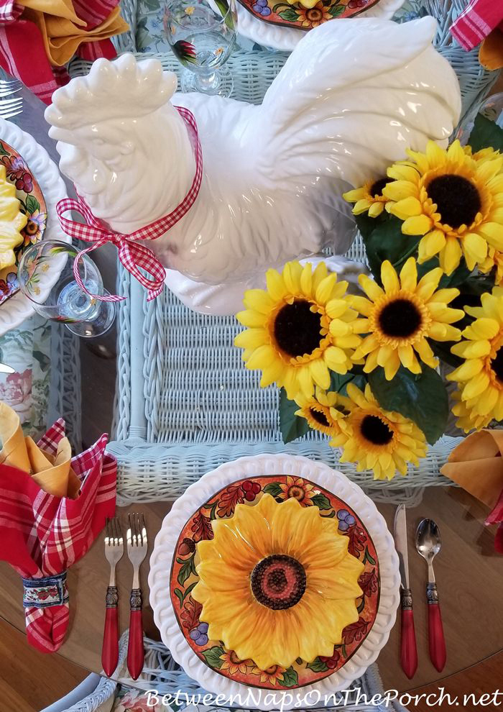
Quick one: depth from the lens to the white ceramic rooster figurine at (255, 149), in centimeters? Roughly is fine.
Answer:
Close to 77 centimeters.
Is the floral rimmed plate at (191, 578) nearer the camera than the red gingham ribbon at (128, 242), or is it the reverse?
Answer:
the red gingham ribbon
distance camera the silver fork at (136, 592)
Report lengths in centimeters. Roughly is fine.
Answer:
Looks like 94 centimeters.
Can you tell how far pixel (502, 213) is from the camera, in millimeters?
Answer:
Its depth is about 635 millimeters.
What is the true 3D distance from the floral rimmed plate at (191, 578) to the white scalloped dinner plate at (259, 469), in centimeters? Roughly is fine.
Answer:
Approximately 15 centimeters.
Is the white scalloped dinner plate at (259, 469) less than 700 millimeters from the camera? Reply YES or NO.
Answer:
NO
